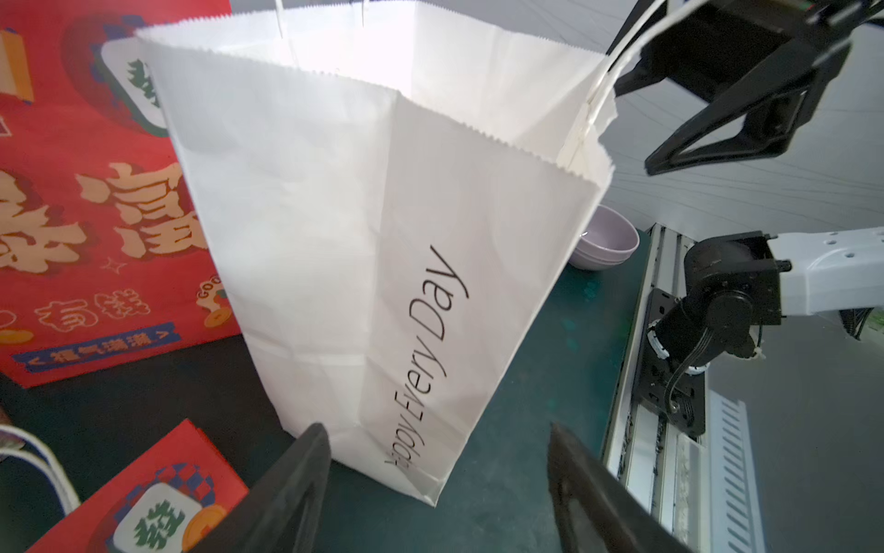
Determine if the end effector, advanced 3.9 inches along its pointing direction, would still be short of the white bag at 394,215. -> Nope
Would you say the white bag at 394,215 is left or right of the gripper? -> Left
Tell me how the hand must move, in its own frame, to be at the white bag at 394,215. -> 0.6 inches to the left; 2.1 inches up; 1.7 inches forward
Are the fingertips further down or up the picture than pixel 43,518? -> Up
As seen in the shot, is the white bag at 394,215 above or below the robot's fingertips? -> Above
